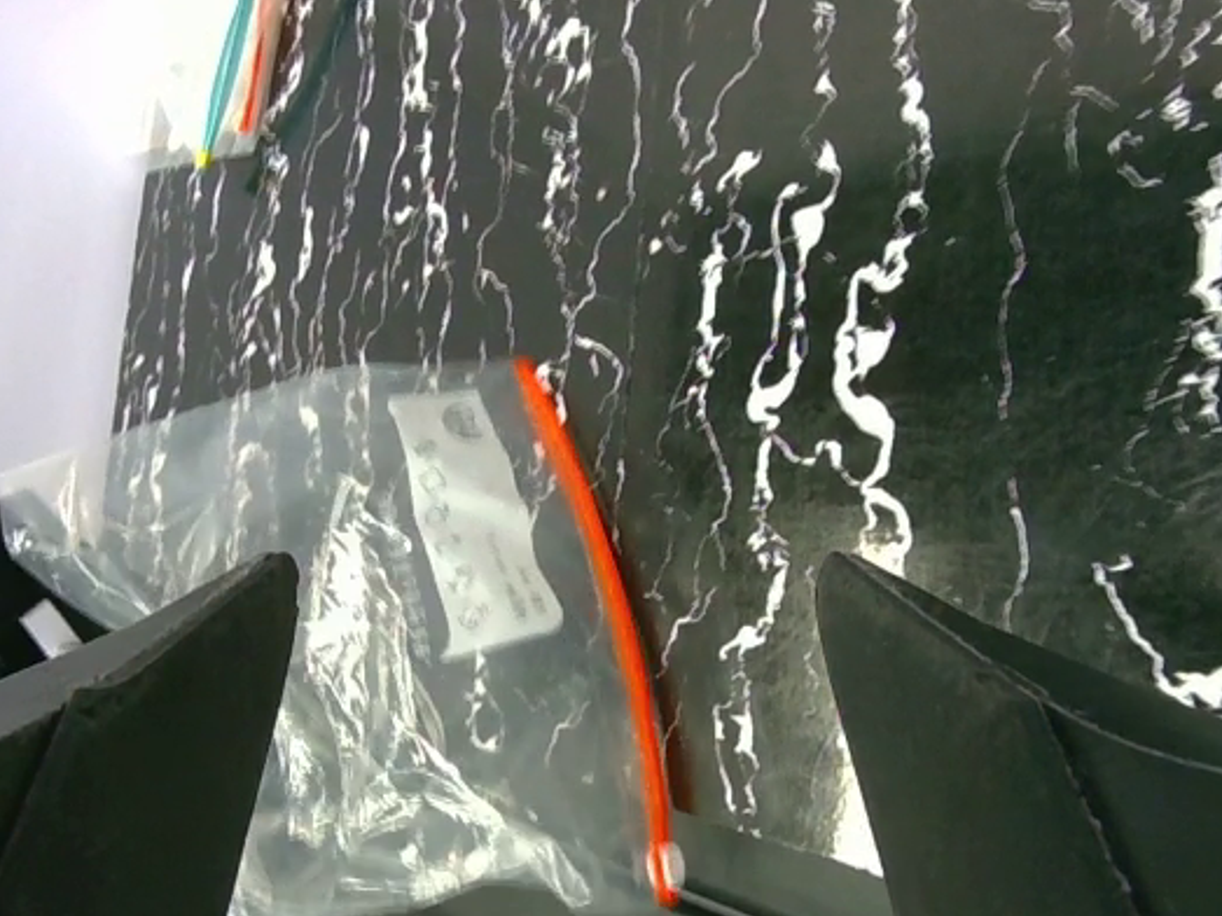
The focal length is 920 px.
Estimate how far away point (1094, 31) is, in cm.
32.2
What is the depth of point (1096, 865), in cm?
7.1
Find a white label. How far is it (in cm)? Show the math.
Position in the image: (470, 510)
Edge pixels: (449, 392), (504, 643)
Apparent size = sqrt((504 - 449)^2 + (643 - 392)^2) = 257 px
Physical size ≈ 14.4 cm
Depth = focal length * physical size / apparent size = 920 * 14.4 / 257 = 51.5 cm
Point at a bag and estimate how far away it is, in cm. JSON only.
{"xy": [470, 741], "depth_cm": 45.8}
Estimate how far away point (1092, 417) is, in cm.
30.8
